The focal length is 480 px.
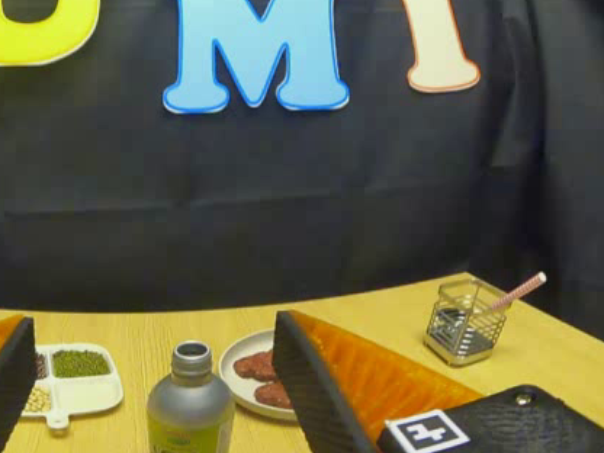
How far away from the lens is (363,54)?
84.5cm

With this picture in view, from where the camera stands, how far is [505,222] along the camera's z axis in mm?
1052

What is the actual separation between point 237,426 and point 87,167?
0.499 metres

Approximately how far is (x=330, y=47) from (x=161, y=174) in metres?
0.406

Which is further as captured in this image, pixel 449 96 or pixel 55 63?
pixel 449 96

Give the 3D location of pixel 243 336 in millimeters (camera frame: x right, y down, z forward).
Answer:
(-74, 178, 657)

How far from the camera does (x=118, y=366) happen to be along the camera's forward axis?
1.799ft

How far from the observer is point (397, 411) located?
103mm

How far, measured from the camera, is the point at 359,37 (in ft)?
2.741

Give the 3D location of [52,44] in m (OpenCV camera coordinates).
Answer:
(-0.385, -0.326, 0.622)

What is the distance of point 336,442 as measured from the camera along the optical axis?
0.334 ft

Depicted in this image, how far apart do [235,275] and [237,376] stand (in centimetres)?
30.6

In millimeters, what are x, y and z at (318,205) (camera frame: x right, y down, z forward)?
(31, -42, 866)

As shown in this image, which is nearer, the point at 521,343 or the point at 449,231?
the point at 521,343

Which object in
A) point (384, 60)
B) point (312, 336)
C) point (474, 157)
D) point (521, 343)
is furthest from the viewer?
point (474, 157)

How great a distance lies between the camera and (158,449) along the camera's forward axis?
0.310 meters

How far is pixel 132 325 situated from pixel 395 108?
0.645 m

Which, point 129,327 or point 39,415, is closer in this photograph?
point 39,415

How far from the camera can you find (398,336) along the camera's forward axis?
0.676 metres

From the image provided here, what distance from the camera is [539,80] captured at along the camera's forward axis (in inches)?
38.18

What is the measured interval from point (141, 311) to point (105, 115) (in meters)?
0.387

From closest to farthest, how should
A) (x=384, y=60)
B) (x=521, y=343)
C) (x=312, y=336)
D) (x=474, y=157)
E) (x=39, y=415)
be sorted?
(x=312, y=336) < (x=39, y=415) < (x=521, y=343) < (x=384, y=60) < (x=474, y=157)

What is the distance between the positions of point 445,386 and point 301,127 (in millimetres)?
749
